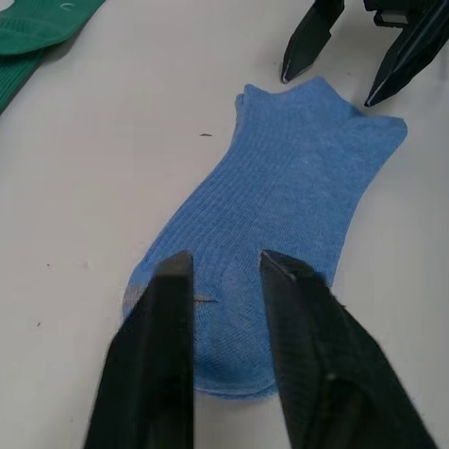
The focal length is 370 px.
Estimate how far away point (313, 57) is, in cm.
27.3
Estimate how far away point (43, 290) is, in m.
0.166
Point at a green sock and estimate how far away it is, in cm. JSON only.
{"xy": [30, 25], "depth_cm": 29.9}
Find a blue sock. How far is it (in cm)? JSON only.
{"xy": [286, 188], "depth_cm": 19.6}
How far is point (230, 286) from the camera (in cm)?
15.8
